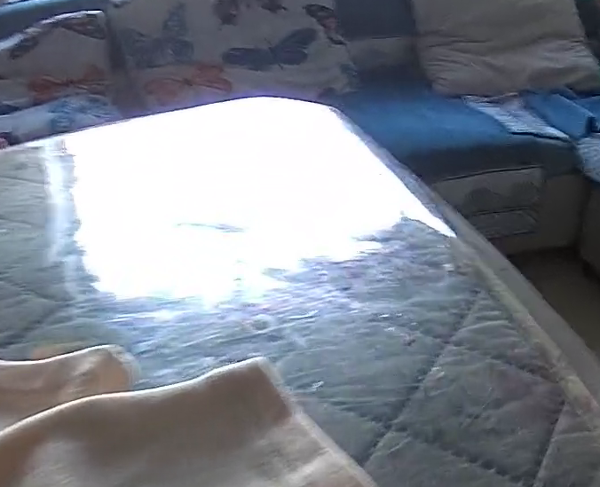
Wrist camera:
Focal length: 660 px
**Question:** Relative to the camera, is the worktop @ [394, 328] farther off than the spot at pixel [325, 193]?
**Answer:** no

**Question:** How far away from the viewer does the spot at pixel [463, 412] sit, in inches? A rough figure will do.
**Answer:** about 8 in

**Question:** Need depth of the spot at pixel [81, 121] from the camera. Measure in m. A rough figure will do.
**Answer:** about 1.53 m

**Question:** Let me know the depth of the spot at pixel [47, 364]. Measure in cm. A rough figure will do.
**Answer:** about 22 cm

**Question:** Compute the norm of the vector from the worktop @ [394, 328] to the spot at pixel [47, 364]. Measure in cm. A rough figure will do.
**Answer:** about 13 cm

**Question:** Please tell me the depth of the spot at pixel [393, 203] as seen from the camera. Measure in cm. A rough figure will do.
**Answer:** about 37 cm

